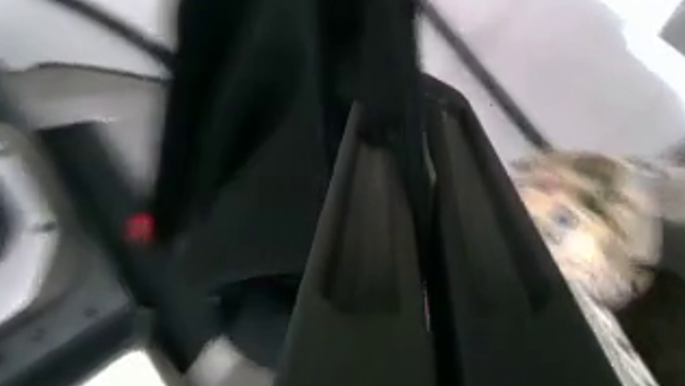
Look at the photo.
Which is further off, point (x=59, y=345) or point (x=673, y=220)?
Point (x=673, y=220)

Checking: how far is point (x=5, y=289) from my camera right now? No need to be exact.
Roughly 45 centimeters

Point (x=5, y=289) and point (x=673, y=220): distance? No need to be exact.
Roughly 66 centimeters

